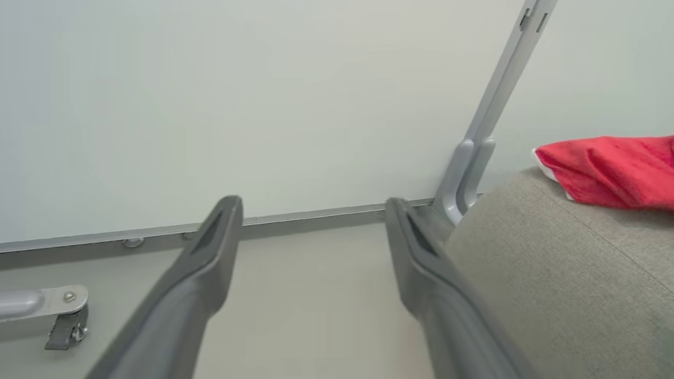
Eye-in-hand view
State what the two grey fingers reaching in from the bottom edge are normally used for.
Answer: Gripping and picking up objects
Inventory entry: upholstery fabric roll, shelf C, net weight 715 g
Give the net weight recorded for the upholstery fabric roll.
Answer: The upholstery fabric roll is recorded at a net weight of 715 g.
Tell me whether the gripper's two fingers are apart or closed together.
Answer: The two fingers are apart, with a clear gap between them.
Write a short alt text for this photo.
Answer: A wrist camera view shows two grey gripper fingers in front of a pale wall, with a red cloth on a rounded grey fabric surface to the right.
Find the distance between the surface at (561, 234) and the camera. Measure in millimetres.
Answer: ~435 mm.
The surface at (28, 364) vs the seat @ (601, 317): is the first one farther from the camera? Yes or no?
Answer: Yes.
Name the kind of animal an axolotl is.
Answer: An axolotl is an amphibian, a type of salamander.
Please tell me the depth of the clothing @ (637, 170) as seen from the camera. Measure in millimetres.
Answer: ~407 mm.
